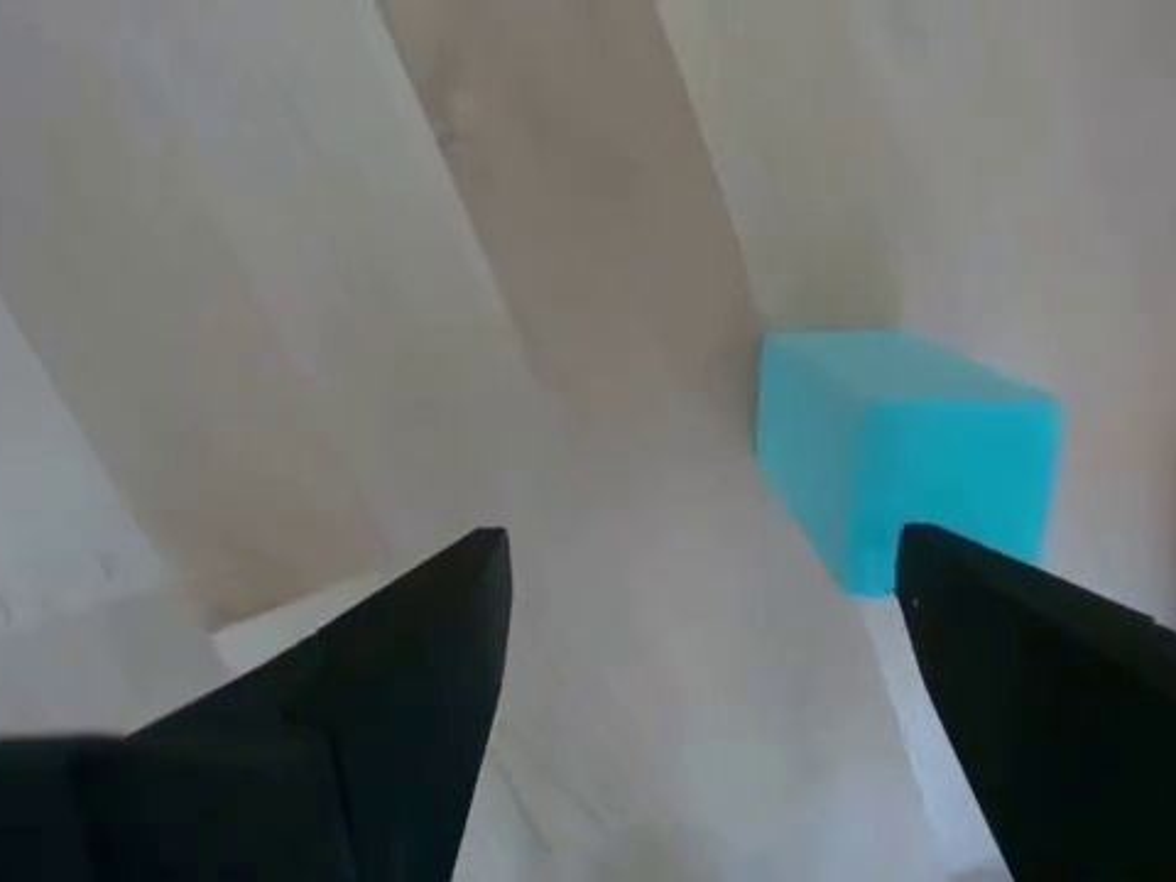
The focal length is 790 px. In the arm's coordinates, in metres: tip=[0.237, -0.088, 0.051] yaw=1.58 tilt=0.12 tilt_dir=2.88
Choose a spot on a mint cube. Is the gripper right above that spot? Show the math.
Mint cube: pixel (910, 461)
Where the gripper would land: (674, 478)
Error right in the image ~ 0.028 m
Error up in the image ~ 0.015 m
Image right, in the arm's axes = (cos(yaw), sin(yaw)) = (cos(1.58), sin(1.58)) = (-0.009, 1.000)
Image up, in the arm's axes = (-sin(yaw), cos(yaw)) = (-1.000, -0.009)
Move = error right * image right + error up * image up = 0.028 * (-0.009, 1.000) + 0.015 * (-1.000, -0.009) = (-0.015, 0.028) m
Target = tip + move = (0.237, -0.088) + (-0.015, 0.028) = (0.222, -0.060) m
Distance to move = sqrt((-0.015)**2 + 0.028**2) = 0.032 m
Lined up (within 0.02 m)? 0.032 >= 0.02, so no
